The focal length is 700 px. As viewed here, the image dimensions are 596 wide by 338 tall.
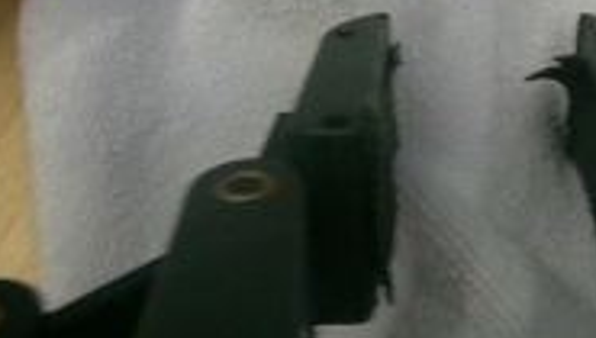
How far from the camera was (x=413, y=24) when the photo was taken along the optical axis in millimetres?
103

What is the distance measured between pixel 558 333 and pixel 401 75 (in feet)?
0.137

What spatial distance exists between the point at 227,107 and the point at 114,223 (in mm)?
22

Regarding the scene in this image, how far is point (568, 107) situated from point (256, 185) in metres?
0.046

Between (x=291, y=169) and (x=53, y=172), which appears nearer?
(x=291, y=169)

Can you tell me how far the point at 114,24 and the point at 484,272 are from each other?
2.57 inches

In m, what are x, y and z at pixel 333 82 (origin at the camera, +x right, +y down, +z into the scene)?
(0.004, -0.010, 0.084)

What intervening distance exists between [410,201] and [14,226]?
6.4cm

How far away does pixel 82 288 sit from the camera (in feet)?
0.336

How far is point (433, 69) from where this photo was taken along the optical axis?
10.2 cm

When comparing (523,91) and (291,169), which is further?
(523,91)

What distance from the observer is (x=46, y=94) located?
0.359 feet

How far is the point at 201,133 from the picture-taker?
0.108m

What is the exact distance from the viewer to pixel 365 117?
76mm

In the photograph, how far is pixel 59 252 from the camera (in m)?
0.105

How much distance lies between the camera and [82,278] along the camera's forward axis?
10.3 cm

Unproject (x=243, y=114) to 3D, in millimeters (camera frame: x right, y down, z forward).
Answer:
(-8, -8, 107)

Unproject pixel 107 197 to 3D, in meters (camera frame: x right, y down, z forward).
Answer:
(-0.026, 0.004, 0.105)

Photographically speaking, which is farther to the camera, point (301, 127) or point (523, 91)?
point (523, 91)

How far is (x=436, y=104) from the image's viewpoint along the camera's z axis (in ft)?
0.329

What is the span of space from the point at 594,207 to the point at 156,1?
72 millimetres
